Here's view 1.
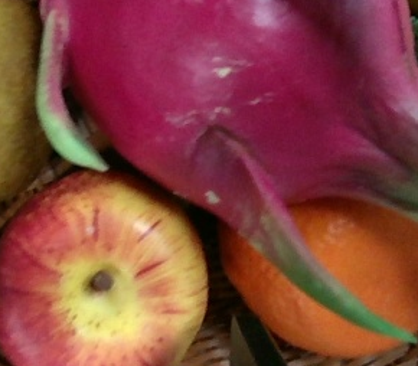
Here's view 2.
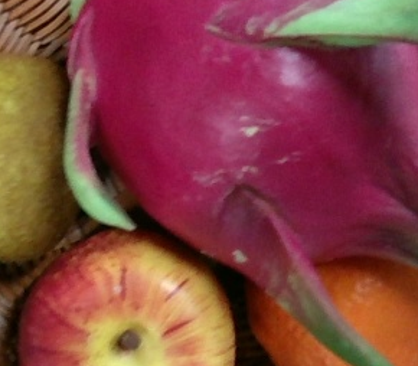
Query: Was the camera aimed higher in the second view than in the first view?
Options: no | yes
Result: yes
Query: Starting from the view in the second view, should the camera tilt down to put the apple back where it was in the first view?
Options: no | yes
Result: yes
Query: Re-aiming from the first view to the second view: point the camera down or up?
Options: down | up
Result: up
